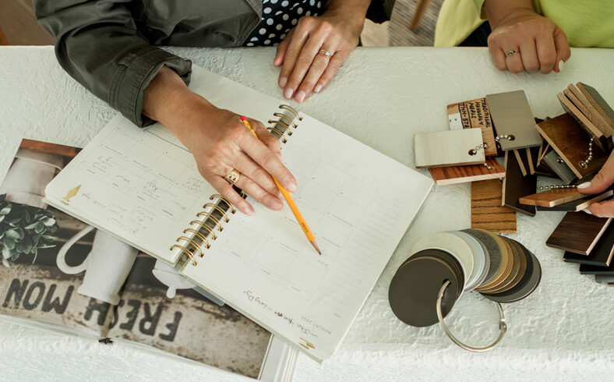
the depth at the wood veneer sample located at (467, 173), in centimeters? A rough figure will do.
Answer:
The wood veneer sample located at (467, 173) sits about 61 cm away.
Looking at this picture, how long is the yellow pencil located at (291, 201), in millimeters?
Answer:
I'd guess 173 mm.
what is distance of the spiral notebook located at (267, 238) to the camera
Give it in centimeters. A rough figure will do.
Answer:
58 cm from the camera.
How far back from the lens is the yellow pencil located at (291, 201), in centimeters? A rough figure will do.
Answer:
That's 58 cm.
